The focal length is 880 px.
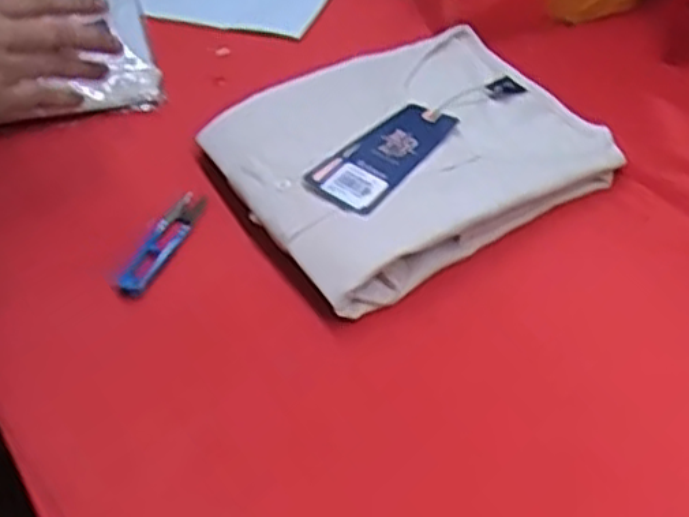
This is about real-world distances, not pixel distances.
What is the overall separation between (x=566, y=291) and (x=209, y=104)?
1.070ft

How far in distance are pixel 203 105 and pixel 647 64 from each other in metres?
0.379

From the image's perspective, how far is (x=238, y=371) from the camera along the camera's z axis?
0.557 meters

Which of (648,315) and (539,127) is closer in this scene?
(648,315)

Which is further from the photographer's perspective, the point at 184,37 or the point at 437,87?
the point at 184,37

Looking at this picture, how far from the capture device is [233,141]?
660 mm

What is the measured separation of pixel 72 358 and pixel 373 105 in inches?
11.01

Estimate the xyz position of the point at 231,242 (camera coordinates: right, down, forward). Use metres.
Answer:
(-0.077, -0.011, 0.606)

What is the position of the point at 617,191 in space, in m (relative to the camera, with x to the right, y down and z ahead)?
(0.197, -0.048, 0.627)

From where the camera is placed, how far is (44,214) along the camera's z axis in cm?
61.5

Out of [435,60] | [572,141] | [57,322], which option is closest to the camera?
[57,322]

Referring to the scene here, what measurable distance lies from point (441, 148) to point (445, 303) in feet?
0.381

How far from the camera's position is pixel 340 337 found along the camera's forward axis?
0.569 metres

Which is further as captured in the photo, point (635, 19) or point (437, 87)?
point (635, 19)

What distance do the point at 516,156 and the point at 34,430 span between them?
14.36 inches

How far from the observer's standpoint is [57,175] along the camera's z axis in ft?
2.130

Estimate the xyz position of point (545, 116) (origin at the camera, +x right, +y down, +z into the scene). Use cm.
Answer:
(15.2, -10.8, 66.1)

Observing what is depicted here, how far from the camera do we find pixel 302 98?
2.230ft

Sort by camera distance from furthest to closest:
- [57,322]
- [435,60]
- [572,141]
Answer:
[435,60] > [572,141] > [57,322]

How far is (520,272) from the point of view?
1.940 ft

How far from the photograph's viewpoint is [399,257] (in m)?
0.563

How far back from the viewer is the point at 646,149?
2.164ft

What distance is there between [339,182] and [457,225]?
0.086 meters
